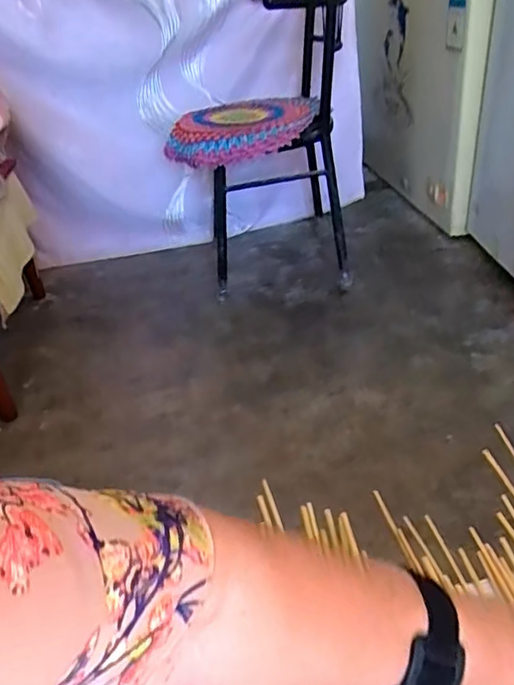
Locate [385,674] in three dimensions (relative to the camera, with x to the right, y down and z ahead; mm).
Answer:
(66, 169, 294)

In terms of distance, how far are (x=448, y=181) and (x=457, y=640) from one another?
5.637 feet

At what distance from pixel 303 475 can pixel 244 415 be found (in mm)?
182

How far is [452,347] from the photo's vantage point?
4.277ft

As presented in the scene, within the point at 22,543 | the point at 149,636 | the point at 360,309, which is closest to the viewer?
the point at 22,543

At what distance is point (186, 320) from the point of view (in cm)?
163.6

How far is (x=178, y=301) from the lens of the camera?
5.413 feet

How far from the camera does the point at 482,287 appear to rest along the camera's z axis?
152.8cm

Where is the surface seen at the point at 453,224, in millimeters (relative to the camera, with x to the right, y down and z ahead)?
(600, -360, 1775)

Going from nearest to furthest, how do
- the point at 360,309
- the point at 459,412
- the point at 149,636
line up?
the point at 149,636 → the point at 459,412 → the point at 360,309

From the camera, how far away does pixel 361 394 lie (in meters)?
1.189

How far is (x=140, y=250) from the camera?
192.8 cm

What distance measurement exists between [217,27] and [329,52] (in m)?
0.533

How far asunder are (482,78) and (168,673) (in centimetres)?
172.7

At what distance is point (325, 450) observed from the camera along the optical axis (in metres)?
1.069

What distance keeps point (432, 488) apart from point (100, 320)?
3.385ft

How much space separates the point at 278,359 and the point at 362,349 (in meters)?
0.198

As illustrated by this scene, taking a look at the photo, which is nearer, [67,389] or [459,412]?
[459,412]

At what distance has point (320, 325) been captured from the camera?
1.448m

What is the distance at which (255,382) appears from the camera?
1257 mm

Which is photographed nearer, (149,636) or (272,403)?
(149,636)

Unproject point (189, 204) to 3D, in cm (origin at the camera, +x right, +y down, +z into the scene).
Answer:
(-22.2, -45.8, 192.8)

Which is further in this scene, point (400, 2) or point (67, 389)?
point (400, 2)
